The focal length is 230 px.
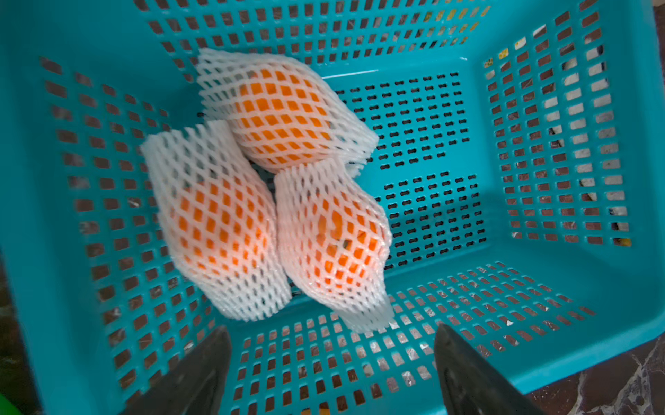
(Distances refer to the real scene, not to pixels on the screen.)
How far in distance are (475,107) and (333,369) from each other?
257mm

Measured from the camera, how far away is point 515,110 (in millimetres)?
212

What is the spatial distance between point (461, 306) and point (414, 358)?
0.195 feet

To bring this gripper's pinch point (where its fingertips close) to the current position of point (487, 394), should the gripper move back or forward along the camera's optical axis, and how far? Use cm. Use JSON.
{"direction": "back", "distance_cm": 3.2}

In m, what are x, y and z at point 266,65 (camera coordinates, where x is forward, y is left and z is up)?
(0.148, 0.041, 0.084)

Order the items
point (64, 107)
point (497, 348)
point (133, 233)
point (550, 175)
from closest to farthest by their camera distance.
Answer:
point (64, 107) → point (133, 233) → point (497, 348) → point (550, 175)

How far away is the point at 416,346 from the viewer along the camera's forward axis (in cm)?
15.8

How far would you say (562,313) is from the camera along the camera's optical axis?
0.537 ft

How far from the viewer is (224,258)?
0.143m

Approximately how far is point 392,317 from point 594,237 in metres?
0.169

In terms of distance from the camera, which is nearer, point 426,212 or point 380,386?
point 380,386

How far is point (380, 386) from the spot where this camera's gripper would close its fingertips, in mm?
72

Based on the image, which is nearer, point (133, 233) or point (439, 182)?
point (133, 233)

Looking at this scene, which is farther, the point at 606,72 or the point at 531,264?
the point at 531,264

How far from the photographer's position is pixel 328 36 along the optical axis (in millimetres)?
173

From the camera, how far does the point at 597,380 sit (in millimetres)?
272

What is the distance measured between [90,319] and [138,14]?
0.487ft

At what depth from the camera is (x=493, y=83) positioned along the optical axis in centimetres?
22.4

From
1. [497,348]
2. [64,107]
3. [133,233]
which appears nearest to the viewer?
[64,107]

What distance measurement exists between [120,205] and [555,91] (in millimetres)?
311

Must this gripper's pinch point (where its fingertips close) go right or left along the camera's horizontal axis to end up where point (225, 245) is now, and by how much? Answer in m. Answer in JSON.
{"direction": "left", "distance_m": 0.064}

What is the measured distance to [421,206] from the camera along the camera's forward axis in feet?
0.753

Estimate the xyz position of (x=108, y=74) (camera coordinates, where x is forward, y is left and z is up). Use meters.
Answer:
(0.136, 0.130, 0.073)

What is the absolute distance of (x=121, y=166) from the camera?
0.135m

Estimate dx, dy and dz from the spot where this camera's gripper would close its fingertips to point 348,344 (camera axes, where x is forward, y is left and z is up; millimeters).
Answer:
(72, -13, -42)

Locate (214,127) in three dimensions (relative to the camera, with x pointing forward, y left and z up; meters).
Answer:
(0.146, 0.073, 0.047)

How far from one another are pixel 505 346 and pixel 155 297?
0.730 ft
